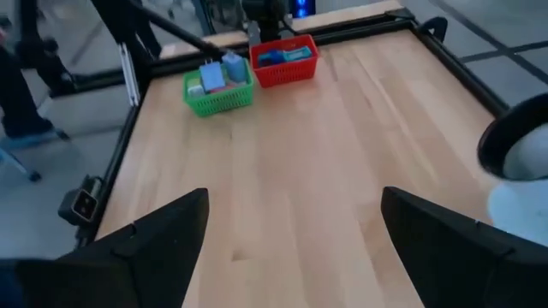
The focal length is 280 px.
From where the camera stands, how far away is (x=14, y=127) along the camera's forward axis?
183.1cm

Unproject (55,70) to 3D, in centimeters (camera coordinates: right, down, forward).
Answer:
(-58.5, -22.0, 74.2)

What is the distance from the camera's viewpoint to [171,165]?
54.0cm

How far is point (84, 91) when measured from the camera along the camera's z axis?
2.583 feet

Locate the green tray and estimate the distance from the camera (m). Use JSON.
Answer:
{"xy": [218, 85], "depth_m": 0.593}

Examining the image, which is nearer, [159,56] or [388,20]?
[388,20]

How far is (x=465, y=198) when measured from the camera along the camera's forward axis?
40.2 centimetres

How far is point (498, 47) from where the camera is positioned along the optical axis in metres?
1.988

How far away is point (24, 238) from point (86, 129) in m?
0.865

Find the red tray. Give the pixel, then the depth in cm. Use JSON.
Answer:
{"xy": [284, 58], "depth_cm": 64.3}

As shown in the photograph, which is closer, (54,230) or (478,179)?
(478,179)

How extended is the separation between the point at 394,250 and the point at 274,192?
7.69 inches

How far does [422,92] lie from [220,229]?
18.59 inches

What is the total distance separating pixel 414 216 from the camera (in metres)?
0.086

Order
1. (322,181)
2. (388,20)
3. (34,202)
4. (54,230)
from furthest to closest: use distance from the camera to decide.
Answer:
(34,202), (54,230), (388,20), (322,181)

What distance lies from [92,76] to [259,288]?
77.2cm

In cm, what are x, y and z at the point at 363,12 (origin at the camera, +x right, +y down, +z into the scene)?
(26.6, -41.0, 81.0)

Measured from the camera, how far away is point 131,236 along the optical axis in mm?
67

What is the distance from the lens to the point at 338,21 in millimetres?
800
